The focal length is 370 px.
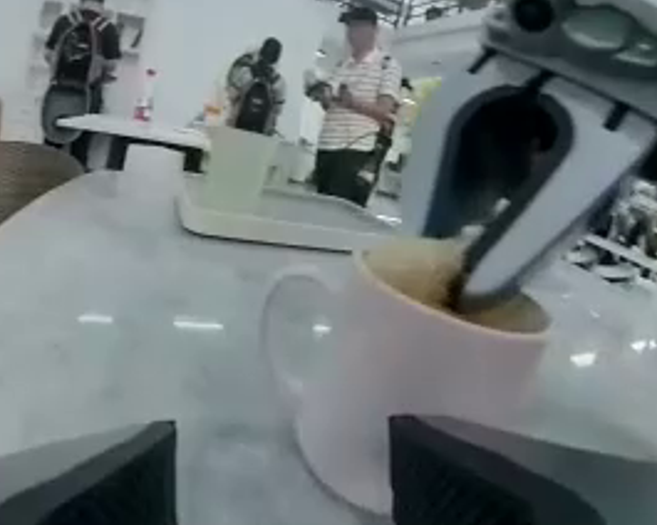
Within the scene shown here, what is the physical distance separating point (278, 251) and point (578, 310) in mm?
443

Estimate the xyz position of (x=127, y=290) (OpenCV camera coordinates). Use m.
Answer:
(-0.143, 0.022, 0.244)

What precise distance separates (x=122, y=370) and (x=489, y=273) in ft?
0.575

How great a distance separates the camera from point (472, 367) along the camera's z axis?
112 mm

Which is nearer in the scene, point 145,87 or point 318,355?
point 318,355

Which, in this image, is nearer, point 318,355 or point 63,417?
point 63,417

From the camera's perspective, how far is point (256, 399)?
18.7cm

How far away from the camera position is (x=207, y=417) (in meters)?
0.164

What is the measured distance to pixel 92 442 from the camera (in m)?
0.071

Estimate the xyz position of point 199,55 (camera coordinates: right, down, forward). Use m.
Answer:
(-1.121, -1.851, 2.919)

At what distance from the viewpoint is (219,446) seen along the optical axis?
5.96 inches

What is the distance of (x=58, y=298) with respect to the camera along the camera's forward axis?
207mm

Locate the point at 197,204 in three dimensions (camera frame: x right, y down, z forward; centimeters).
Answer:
(-15.6, -6.9, 42.3)

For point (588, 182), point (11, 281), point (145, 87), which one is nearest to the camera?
point (588, 182)

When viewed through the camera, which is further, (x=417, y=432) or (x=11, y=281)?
(x=11, y=281)

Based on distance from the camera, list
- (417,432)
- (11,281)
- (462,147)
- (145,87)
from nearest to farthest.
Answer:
(417,432), (462,147), (11,281), (145,87)

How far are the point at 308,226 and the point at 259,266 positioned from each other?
10.2cm

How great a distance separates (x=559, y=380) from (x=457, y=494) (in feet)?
0.959

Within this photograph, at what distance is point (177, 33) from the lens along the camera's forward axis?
2.753 m

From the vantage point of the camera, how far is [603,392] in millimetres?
292

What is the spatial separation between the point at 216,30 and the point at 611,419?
3.654 m

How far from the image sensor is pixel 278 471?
15.0cm

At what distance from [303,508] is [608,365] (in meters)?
0.372
